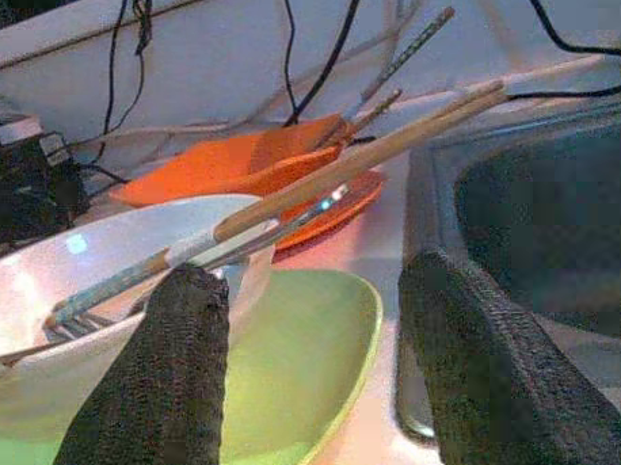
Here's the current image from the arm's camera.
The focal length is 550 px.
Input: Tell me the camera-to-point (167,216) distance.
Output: About 27.9 cm.
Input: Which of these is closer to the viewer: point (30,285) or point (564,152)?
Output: Point (30,285).
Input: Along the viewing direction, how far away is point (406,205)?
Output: About 40.5 cm.
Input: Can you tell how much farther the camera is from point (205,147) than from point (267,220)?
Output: About 28.5 cm.
